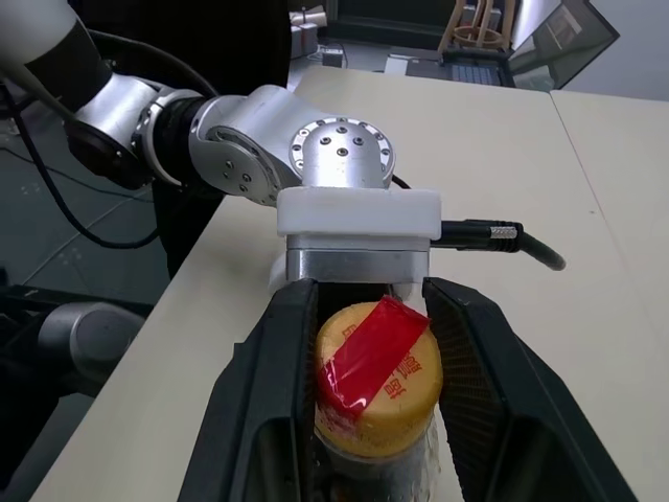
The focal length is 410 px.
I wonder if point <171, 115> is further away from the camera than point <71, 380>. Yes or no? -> No.
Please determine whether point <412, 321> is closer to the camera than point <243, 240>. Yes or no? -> Yes.
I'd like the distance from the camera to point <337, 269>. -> Roughly 12.0 centimeters.
